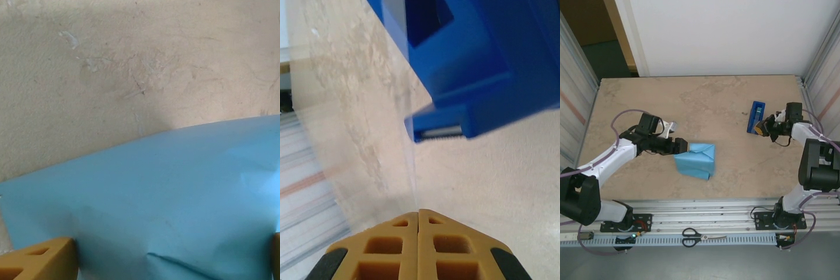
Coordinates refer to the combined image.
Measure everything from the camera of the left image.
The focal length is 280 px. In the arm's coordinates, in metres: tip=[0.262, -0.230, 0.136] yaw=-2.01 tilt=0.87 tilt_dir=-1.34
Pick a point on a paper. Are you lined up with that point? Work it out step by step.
Paper: pixel (207, 198)
Spot straight below the gripper: (171, 246)
Offset right in the picture ≈ 0.004 m
Offset up in the picture ≈ 0.017 m
Picture right, in the arm's axes = (cos(yaw), sin(yaw)) = (cos(-2.01), sin(-2.01)) = (-0.425, -0.905)
Picture up, in the arm's axes = (-sin(yaw), cos(yaw)) = (0.905, -0.425)
Move = offset right × picture right + offset up × picture up = 0.004 × (-0.425, -0.905) + 0.017 × (0.905, -0.425) = (0.014, -0.011) m
Goal = tip + move = (0.262, -0.230) + (0.014, -0.011) = (0.276, -0.241) m
Length of the move = √(0.014² + (-0.011)²) = 0.018 m
Lined up (within 0.02 m)? 0.018 < 0.02, so yes
